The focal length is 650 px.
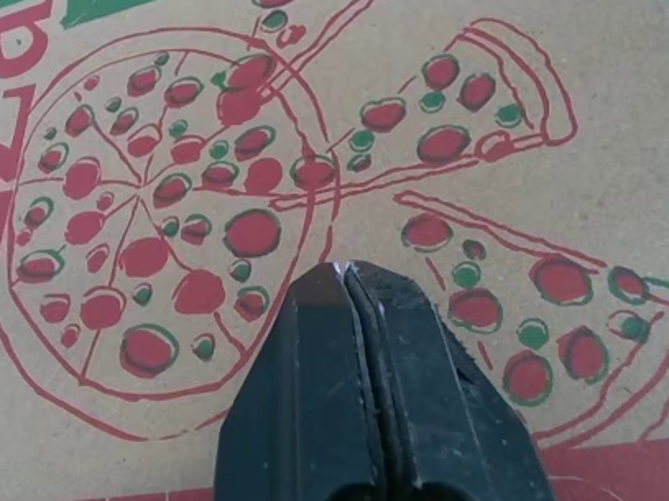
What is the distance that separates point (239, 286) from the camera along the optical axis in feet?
0.369

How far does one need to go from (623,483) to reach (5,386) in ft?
0.335

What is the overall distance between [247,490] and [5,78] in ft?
0.468

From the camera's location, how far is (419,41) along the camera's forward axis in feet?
0.413

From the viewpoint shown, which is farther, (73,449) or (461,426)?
(73,449)

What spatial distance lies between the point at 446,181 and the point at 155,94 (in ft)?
0.233

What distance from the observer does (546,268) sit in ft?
0.321

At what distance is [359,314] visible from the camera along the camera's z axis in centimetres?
8.7

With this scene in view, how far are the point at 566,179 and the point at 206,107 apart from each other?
0.241 feet

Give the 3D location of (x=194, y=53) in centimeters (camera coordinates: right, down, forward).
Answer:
(-3.2, -4.5, 14.4)

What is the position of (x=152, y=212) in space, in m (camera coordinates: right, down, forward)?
(-0.036, -0.008, 0.126)

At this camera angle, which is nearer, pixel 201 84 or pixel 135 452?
pixel 135 452

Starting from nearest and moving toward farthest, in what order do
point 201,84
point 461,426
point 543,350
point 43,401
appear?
point 461,426
point 543,350
point 43,401
point 201,84

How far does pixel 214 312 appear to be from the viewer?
0.365 ft

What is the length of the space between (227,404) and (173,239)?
0.035 m

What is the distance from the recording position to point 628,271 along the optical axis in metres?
0.094

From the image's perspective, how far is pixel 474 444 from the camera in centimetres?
6.6

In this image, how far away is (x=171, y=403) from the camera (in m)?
0.106

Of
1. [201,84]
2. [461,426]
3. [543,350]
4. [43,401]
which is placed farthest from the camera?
[201,84]

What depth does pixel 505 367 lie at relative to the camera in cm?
9.3

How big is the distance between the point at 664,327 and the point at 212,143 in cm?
8.6

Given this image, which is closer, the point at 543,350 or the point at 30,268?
the point at 543,350

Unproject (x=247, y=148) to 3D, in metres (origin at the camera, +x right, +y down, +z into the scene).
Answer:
(-0.017, -0.020, 0.126)
